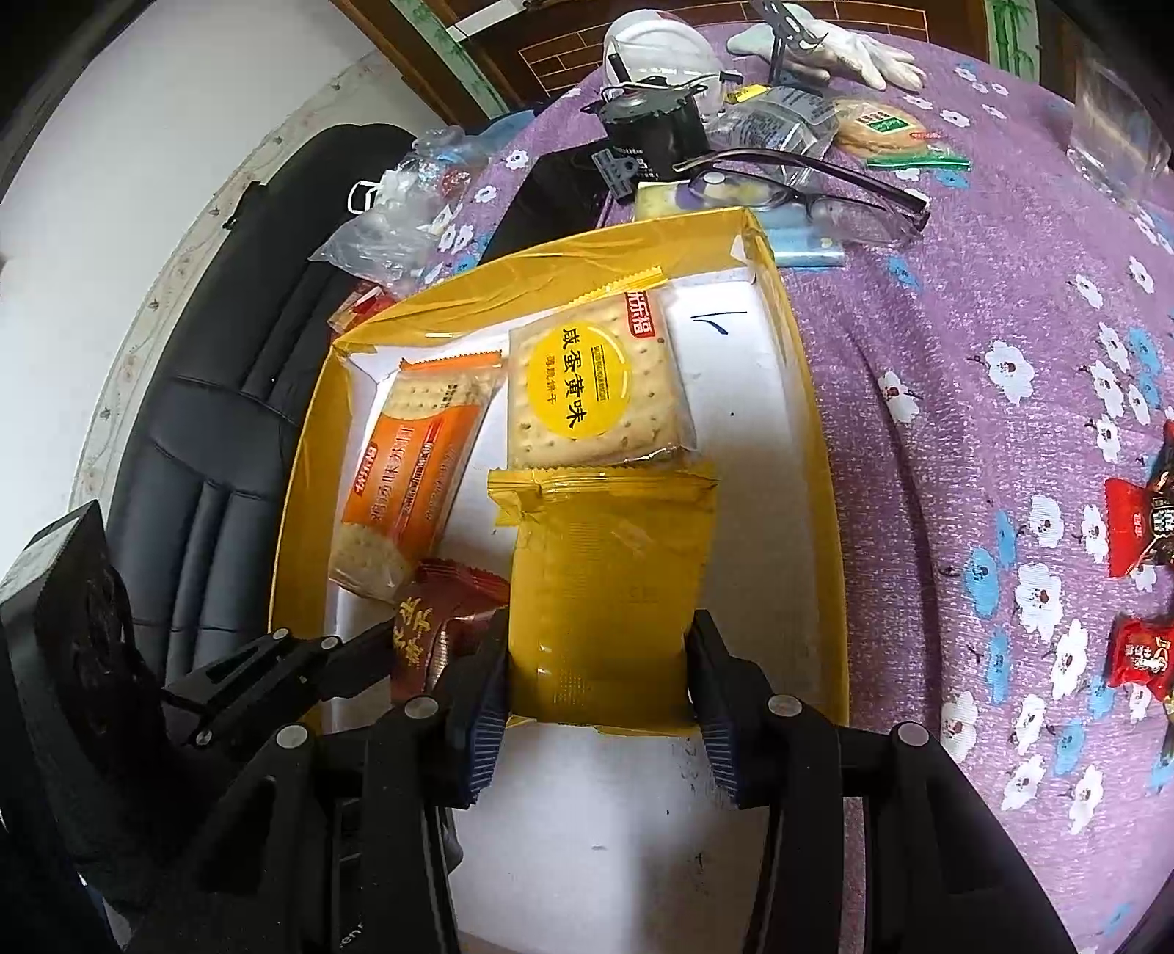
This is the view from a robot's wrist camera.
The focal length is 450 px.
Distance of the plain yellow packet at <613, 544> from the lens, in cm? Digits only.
10.7

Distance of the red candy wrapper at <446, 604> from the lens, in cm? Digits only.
13.8

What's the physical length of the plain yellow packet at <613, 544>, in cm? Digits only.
6.3

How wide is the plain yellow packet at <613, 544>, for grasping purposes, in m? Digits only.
0.044

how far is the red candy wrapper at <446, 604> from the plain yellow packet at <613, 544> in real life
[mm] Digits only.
65

